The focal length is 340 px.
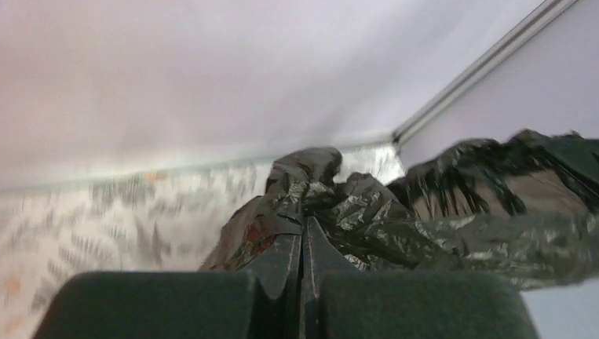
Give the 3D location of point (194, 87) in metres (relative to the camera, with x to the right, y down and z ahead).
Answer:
(-0.125, -0.097, 0.406)

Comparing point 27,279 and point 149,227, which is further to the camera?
point 149,227

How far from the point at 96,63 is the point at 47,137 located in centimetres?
12.9

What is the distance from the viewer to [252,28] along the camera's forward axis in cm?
36.0

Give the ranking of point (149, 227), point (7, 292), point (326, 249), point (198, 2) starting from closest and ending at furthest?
point (326, 249)
point (198, 2)
point (7, 292)
point (149, 227)

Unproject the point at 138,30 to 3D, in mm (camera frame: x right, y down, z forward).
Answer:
(-146, -126, 311)

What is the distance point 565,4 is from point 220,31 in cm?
54.1

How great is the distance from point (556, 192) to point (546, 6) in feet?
1.406

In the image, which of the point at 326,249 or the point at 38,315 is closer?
the point at 326,249

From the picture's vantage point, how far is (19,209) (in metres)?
0.411

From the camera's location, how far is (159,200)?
0.489 meters

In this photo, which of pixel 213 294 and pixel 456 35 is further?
pixel 456 35

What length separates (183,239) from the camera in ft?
1.560

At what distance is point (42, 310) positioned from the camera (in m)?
0.373

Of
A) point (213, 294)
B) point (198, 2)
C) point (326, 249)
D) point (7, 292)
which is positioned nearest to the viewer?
point (213, 294)

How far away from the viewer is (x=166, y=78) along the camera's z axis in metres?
0.375

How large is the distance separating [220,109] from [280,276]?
0.412 metres

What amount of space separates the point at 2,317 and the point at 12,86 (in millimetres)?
241

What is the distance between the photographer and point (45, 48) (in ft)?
0.959

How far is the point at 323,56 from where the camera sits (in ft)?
1.470

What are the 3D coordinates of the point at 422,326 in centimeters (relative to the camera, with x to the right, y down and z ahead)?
(1.1, 1.4, 3.0)

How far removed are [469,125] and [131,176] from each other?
63.6cm

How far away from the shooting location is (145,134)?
0.450m
